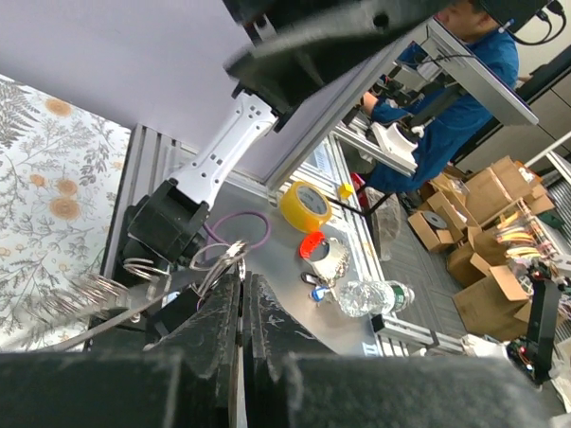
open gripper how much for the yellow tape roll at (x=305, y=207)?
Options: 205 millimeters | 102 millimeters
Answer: 102 millimeters
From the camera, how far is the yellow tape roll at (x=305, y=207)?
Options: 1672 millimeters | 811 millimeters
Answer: 811 millimeters
